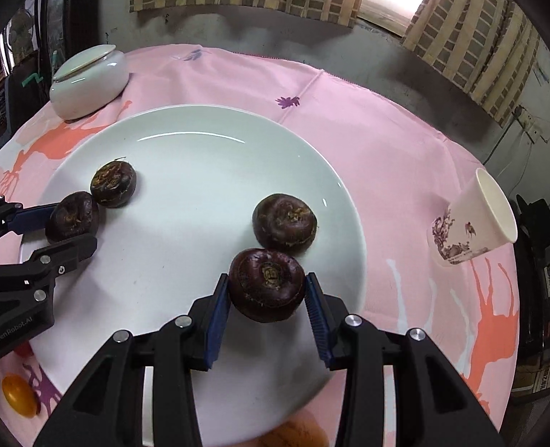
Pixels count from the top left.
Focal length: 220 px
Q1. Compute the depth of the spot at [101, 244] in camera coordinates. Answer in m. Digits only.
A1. 0.126

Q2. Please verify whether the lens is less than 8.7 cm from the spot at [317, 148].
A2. no

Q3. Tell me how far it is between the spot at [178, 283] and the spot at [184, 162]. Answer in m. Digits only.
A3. 0.100

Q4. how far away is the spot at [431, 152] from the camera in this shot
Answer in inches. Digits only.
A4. 9.9

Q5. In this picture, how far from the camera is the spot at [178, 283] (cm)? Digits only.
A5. 12.7

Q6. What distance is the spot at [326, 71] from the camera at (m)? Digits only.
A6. 0.655

